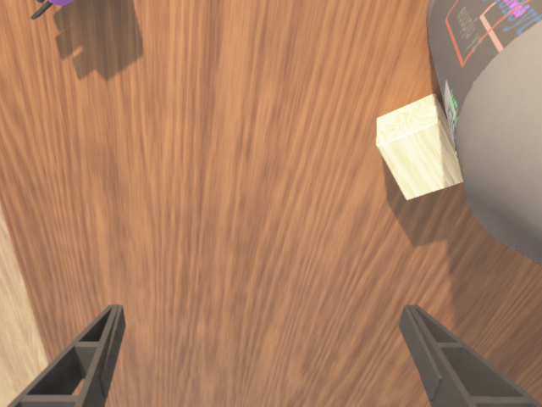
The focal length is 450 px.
the bottle at (517, 119) gripper-relative location:
4.6 cm right, 6.4 cm up and 1.2 cm back
the block at (418, 147) L/R of the fingertips:
right
fingertip approach distance the spot at (27, 86):
16.8 cm
side offset from the jaws to the spot at (125, 278):
9.0 cm left
the block at (418, 147) distance from viewpoint:
19.7 cm
the spot at (161, 272) distance from fingertips:
21.8 cm
the spot at (27, 86) left-right relation to gripper:
left
